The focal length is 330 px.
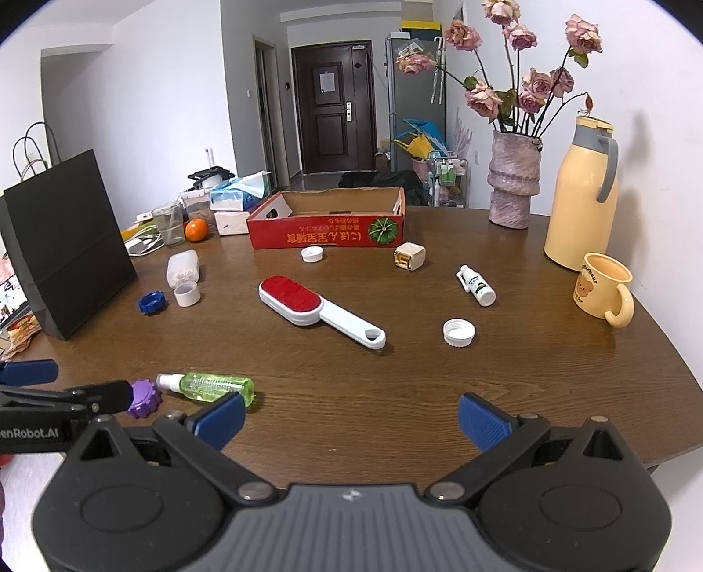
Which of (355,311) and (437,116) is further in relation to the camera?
(437,116)

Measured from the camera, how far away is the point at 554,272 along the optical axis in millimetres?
550

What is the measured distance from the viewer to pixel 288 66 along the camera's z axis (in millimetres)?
3690

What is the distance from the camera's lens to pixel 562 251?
1.830ft

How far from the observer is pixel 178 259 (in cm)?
59.4

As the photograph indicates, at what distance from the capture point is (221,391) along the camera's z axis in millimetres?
328

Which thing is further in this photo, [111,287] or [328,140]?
[328,140]

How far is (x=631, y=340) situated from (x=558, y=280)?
0.192m

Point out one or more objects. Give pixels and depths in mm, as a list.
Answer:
- white cap [458, 332]: 404 mm
- red-and-white lint brush [314, 308]: 445 mm
- small white spray bottle [477, 286]: 473 mm

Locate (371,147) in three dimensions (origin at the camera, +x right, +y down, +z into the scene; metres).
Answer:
(0.267, -2.579, 4.491)

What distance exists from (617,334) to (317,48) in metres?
5.166

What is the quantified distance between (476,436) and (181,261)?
63.9 centimetres

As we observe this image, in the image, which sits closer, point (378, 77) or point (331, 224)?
point (331, 224)

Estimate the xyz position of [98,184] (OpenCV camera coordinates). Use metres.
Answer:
(-0.549, -0.287, 0.499)

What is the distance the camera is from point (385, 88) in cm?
390.8

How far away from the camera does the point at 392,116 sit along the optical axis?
108.43 inches

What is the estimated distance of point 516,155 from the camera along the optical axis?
614 millimetres

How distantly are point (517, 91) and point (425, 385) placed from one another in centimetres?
63.2
